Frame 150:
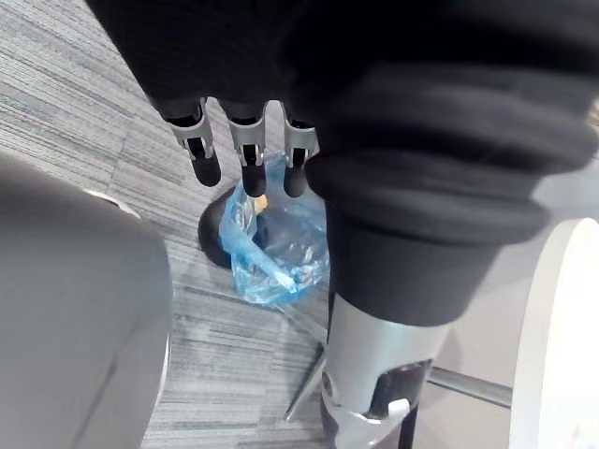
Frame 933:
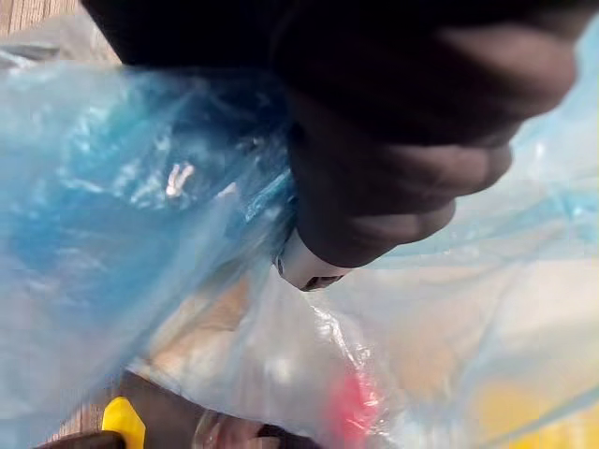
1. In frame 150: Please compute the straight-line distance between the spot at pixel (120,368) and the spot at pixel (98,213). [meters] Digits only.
0.088
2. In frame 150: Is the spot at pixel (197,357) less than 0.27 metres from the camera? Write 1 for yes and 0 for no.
0
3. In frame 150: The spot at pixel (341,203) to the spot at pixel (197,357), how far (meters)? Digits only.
0.657
